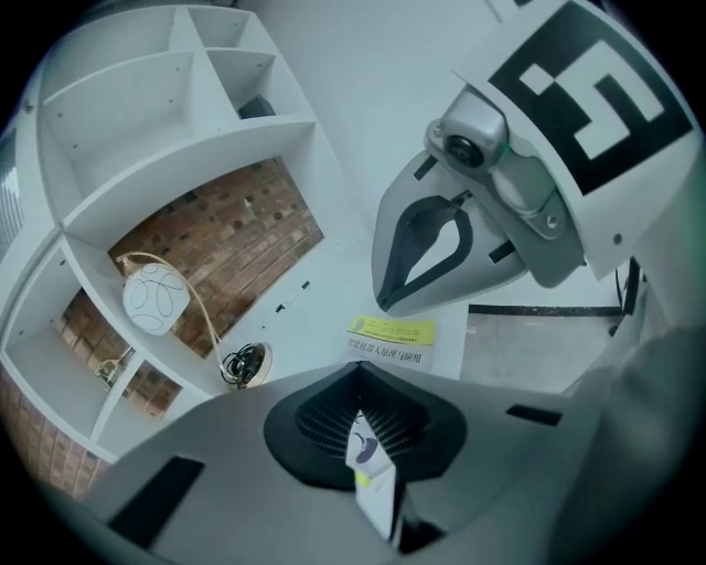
Of the surface at (478, 272) and the surface at (211, 244), which lies nearer to the camera? -> surface at (478, 272)
Roughly how far is the surface at (335, 268) from the surface at (428, 364) in the actual scene in m? Digits only. -> 0.492
Who's closer to the camera, the surface at (213, 188) or the surface at (238, 194)? -> surface at (213, 188)
How far away from the viewer does the surface at (312, 202) sit in m? Digits only. -> 0.676
Is it the surface at (335, 268) or the surface at (428, 364) that's farther from the camera? -> surface at (335, 268)
